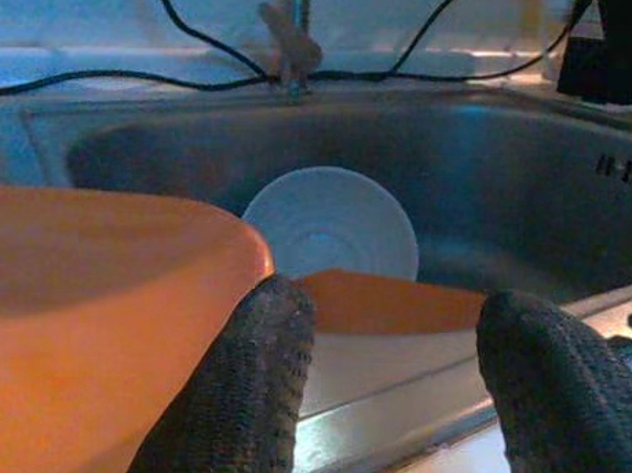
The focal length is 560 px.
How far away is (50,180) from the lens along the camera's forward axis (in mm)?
334

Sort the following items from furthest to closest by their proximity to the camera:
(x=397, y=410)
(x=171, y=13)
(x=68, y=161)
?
(x=171, y=13) → (x=68, y=161) → (x=397, y=410)

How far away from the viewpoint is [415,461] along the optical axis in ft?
0.43

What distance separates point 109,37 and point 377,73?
0.987 ft

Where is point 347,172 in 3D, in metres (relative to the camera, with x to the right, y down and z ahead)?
(0.030, -0.060, 0.546)

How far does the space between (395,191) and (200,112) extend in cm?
23.5

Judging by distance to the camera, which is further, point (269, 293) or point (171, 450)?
point (269, 293)

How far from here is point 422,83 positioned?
684 mm

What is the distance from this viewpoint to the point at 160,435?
6.4 centimetres

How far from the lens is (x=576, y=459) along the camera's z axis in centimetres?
6.1

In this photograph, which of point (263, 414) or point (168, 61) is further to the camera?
point (168, 61)

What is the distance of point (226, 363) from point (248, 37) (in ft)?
1.82

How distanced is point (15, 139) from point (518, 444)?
401 millimetres

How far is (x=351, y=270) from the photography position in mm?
547

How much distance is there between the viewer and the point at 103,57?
1.748 feet

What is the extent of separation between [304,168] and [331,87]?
10.7 cm

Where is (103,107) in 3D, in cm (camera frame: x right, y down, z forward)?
(-17.5, -10.5, 47.8)

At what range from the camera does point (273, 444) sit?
0.212 feet

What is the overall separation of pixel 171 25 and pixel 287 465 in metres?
0.55

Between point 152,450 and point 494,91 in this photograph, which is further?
point 494,91

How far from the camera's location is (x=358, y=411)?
13.1 centimetres

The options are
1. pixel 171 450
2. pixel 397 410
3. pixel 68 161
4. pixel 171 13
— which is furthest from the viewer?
pixel 171 13

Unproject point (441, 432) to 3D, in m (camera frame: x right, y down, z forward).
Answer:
(0.030, 0.047, 0.129)
